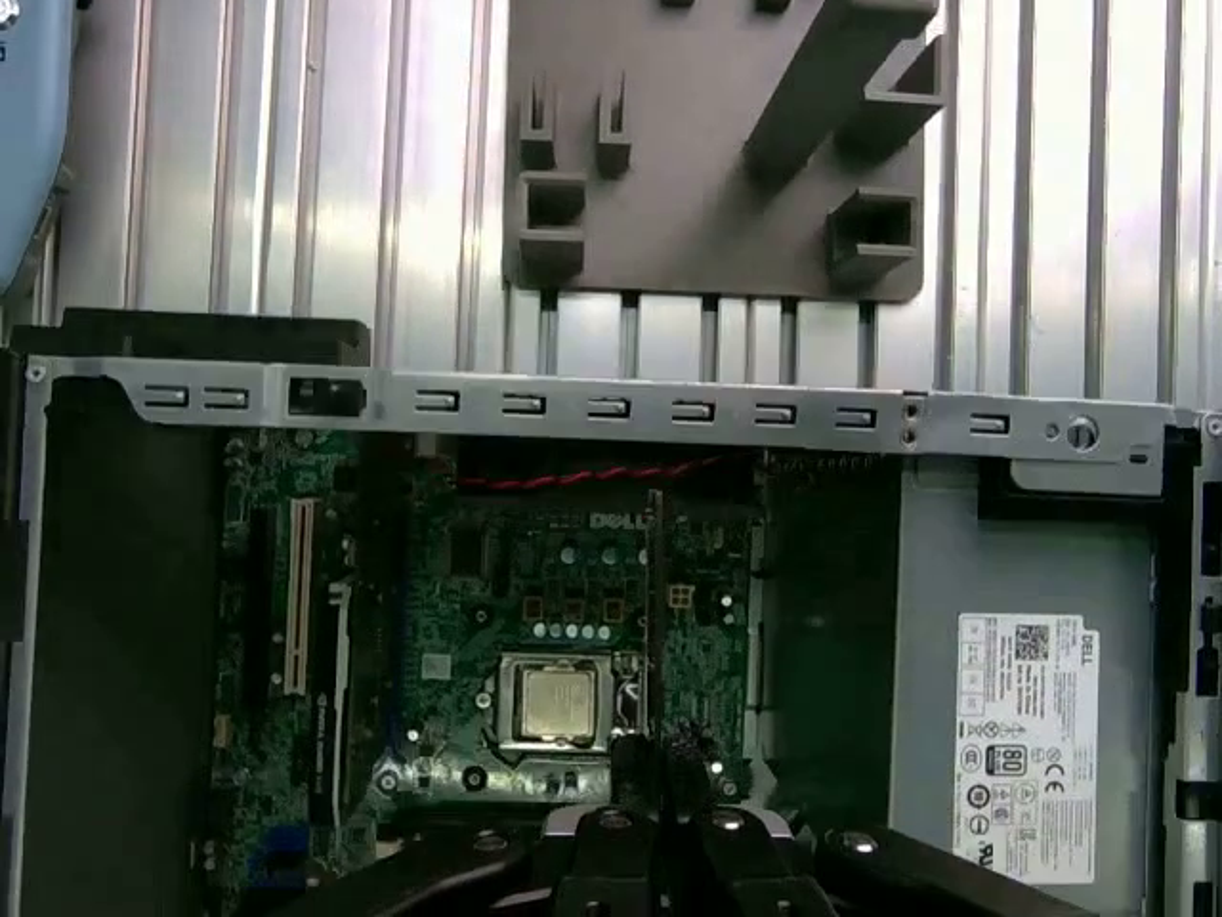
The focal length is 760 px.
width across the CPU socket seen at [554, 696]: 2 inches
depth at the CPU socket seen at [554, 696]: 14 inches
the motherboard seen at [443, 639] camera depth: 14 inches
